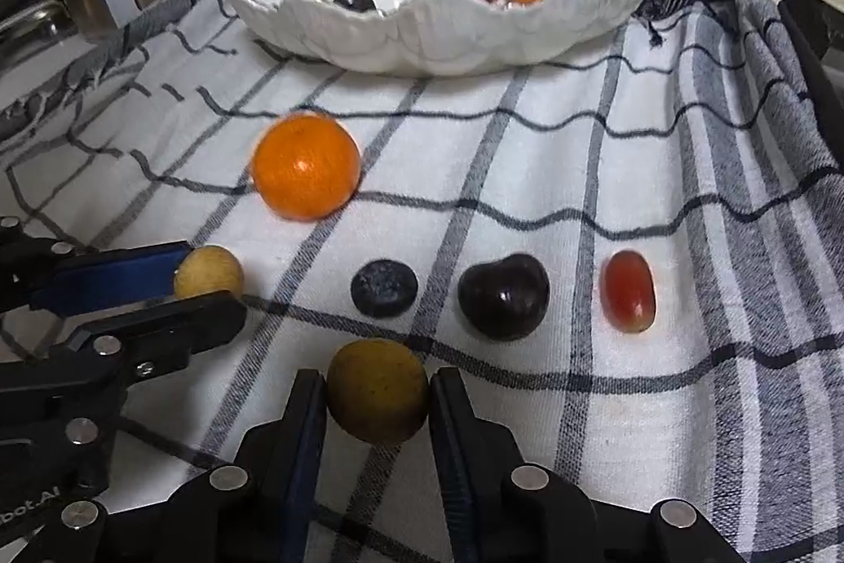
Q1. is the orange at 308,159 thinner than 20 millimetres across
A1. No.

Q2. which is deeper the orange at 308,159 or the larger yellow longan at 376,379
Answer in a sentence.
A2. Of the orange at 308,159 and the larger yellow longan at 376,379, the more distant from the viewpoint is the orange.

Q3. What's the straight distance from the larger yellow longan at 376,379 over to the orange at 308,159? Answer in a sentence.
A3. The actual distance between the larger yellow longan at 376,379 and the orange at 308,159 is close to 103 millimetres.

